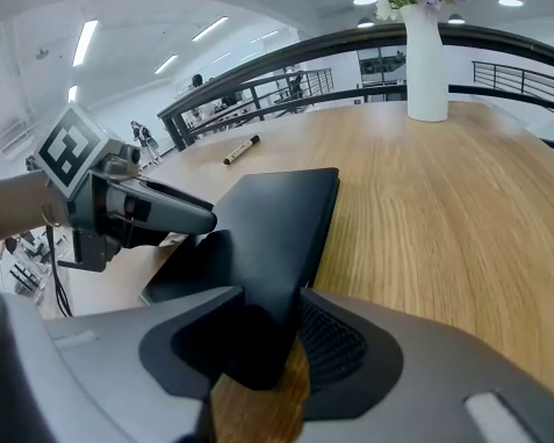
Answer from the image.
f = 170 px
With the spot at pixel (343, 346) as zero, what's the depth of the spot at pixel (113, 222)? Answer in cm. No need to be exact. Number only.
7
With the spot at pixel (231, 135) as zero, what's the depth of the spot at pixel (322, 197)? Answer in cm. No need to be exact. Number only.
-48
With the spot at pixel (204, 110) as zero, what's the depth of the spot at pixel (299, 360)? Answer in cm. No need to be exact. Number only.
-251
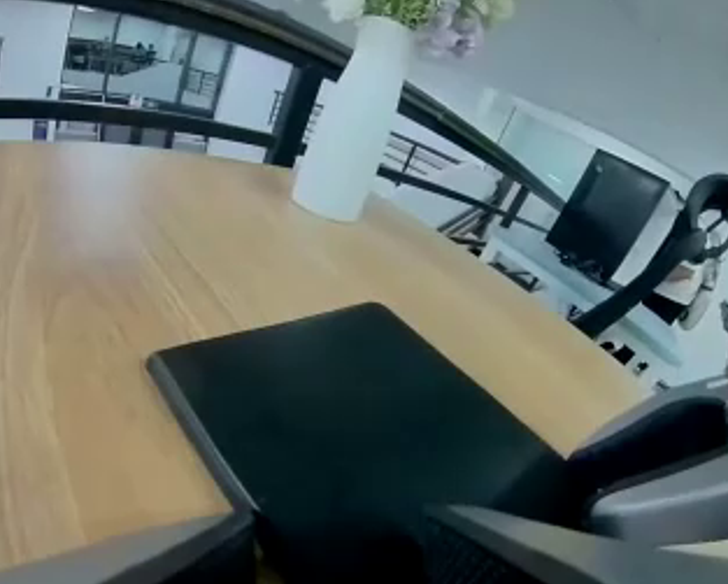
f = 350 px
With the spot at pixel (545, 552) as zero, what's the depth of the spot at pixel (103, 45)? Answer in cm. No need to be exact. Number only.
401
